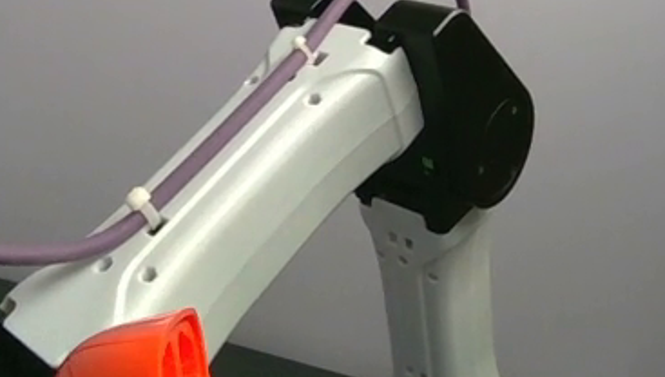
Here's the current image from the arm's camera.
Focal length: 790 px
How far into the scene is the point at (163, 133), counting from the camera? 36.2 in or so.
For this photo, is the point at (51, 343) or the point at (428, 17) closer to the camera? The closer one is the point at (51, 343).
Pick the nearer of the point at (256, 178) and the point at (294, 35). The point at (256, 178) is the nearer one.
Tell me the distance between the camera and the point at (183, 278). It's roughly 10.7 in from the lens.
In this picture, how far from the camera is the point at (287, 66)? That's 12.5 in.
